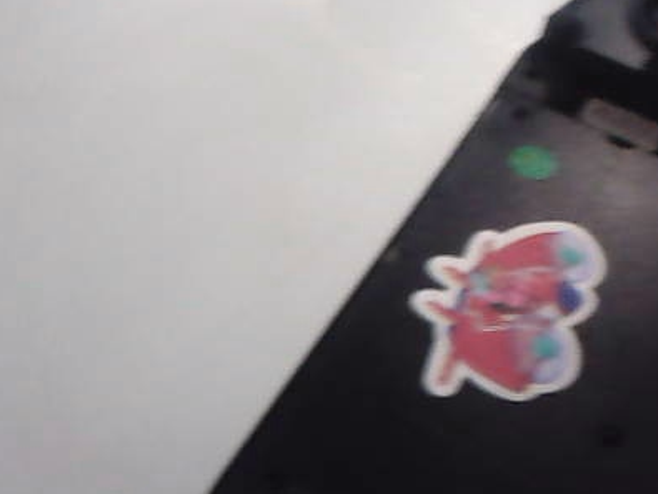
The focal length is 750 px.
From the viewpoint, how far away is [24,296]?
0.528 feet

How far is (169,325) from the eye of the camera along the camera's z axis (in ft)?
0.54

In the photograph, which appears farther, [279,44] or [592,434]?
[279,44]

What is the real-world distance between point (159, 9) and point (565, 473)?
157 mm

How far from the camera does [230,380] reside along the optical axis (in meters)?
0.16

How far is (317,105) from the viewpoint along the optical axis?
0.664ft

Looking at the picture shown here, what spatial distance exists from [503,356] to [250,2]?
130 mm

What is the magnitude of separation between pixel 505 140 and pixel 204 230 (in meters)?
0.07

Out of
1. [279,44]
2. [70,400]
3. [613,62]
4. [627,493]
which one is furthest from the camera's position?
[279,44]

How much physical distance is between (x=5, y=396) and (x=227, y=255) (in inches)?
2.12

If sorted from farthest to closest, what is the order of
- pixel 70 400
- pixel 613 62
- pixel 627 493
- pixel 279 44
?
pixel 279 44 > pixel 613 62 > pixel 70 400 > pixel 627 493

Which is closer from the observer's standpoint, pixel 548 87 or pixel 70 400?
pixel 70 400

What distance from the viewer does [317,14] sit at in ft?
0.72

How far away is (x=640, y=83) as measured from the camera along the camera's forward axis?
0.586 ft

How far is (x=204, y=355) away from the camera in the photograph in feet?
0.53

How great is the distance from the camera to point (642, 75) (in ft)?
0.58

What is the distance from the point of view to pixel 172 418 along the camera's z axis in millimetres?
154

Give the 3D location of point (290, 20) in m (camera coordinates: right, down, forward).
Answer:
(-0.011, -0.065, 0.217)

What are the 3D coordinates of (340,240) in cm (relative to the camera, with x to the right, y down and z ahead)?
(0.3, -0.2, 18.2)

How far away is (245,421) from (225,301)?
0.03 m

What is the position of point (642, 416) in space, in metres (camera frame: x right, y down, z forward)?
(0.058, 0.031, 0.139)

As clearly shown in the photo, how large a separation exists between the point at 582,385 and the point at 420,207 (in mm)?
49
